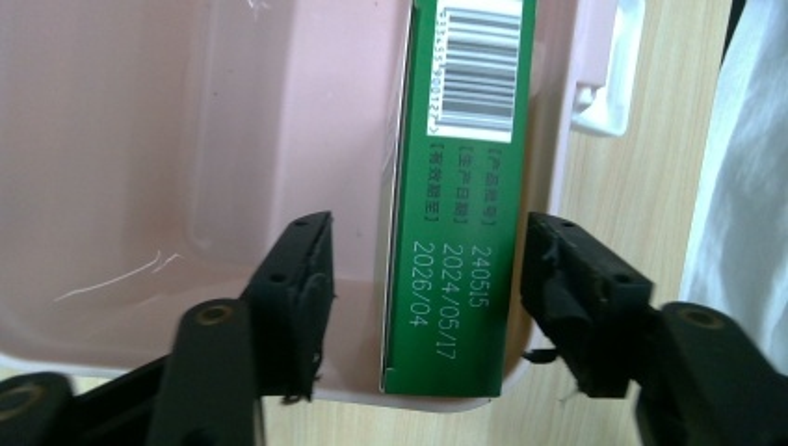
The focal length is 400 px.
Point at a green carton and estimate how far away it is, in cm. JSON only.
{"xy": [459, 186], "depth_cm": 9.1}
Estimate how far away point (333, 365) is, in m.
0.124
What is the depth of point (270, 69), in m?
0.223
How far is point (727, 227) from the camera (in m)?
0.287
